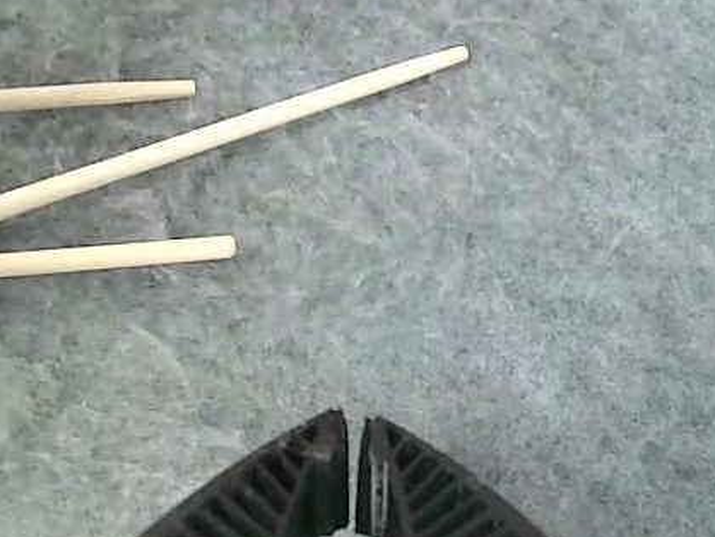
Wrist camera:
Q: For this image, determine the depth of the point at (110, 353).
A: 0.185 m.
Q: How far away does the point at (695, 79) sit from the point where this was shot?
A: 0.227 m.
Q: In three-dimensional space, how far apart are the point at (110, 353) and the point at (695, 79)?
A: 0.178 m.
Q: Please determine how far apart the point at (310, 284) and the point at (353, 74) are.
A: 0.063 m.
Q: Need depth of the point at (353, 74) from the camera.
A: 0.218 m.
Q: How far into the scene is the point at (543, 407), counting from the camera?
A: 0.189 m.
